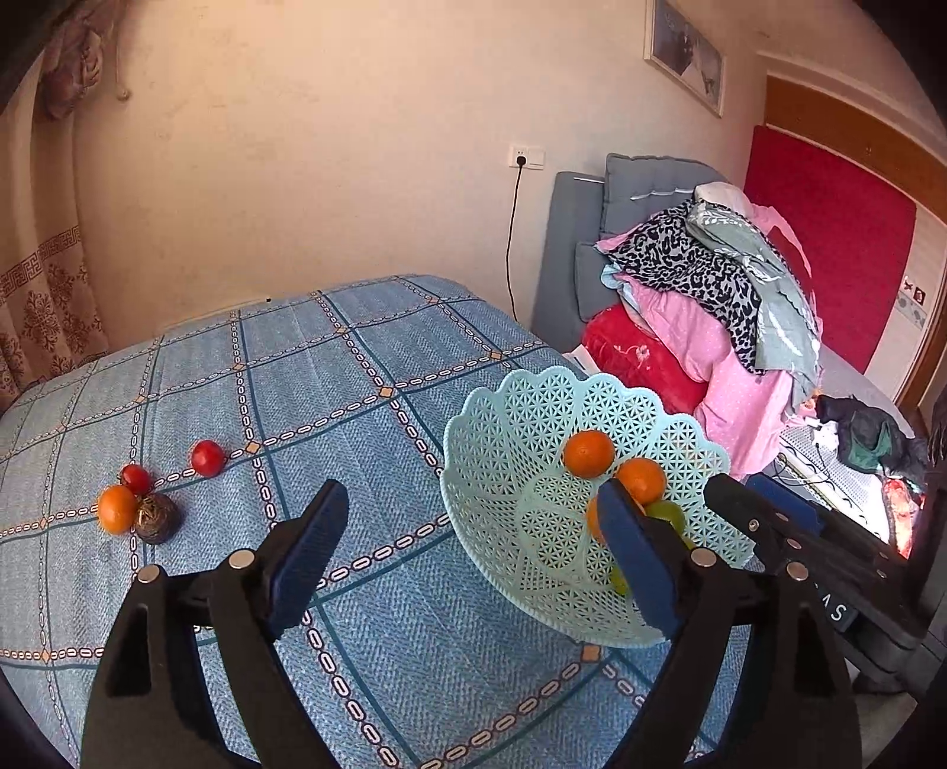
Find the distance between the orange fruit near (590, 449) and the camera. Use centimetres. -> 24.7 cm
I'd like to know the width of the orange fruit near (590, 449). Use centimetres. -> 3.7 cm
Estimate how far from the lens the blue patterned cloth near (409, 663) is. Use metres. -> 0.155 m
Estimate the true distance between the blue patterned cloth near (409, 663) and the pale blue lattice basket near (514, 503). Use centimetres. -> 12.7 cm
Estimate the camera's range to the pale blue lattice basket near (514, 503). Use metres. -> 0.238 m
